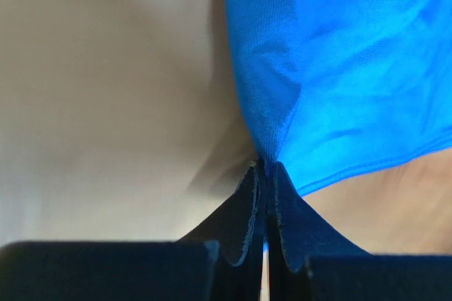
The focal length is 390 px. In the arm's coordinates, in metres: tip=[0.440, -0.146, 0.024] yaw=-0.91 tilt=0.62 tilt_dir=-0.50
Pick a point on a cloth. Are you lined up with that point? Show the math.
Cloth: pixel (430, 14)
Spot straight below the gripper: (248, 149)
Gap right in the picture ≈ 0.089 m
Gap up in the picture ≈ 0.040 m
Picture right, in the arm's axes = (cos(yaw), sin(yaw)) = (cos(-0.91), sin(-0.91)) = (0.614, -0.790)
Picture up, in the arm's axes = (-sin(yaw), cos(yaw)) = (0.790, 0.614)
Move = gap right × picture right + gap up × picture up = 0.089 × (0.614, -0.790) + 0.040 × (0.790, 0.614) = (0.086, -0.046) m
New position = tip + move = (0.440, -0.146) + (0.086, -0.046) = (0.526, -0.192) m
Length of the move = √(0.086² + (-0.046)²) = 0.098 m
Lined up (within 0.02 m)? 0.098 ≥ 0.02, so no
